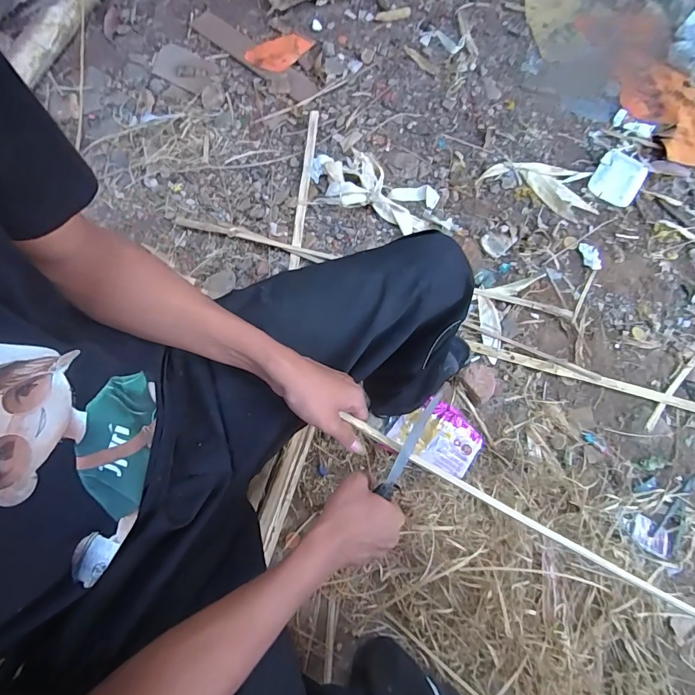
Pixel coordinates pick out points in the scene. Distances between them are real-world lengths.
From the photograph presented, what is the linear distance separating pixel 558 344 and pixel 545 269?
0.654 ft

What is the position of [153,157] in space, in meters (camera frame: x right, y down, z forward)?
(-0.526, -0.515, 1.071)

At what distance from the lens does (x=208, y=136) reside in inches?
43.93

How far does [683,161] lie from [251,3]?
140.5 centimetres

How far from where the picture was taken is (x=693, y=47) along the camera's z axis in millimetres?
1240

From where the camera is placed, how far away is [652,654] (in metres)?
0.74

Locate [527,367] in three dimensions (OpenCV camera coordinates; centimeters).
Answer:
(41.5, 4.5, 91.7)

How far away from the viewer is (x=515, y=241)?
1.04 metres

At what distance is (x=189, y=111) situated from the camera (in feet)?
3.73

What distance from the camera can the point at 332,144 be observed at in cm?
114.1

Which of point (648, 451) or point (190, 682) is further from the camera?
point (648, 451)

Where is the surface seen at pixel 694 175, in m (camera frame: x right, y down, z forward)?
(0.981, -0.488, 1.124)

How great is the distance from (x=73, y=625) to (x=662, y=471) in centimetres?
104.5

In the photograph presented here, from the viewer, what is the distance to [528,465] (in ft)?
2.71

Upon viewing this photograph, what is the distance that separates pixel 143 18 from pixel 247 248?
92.7 centimetres

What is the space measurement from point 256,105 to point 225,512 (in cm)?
116.5

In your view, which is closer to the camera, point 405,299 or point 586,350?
point 405,299

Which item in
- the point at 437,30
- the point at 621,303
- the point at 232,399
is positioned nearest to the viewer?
the point at 232,399

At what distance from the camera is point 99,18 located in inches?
48.27

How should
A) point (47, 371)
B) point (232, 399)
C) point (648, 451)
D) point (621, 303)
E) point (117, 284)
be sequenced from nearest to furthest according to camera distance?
point (47, 371) → point (117, 284) → point (232, 399) → point (648, 451) → point (621, 303)

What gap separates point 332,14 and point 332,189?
2.388ft

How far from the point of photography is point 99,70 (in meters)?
1.16

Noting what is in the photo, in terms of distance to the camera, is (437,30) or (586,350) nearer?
(586,350)
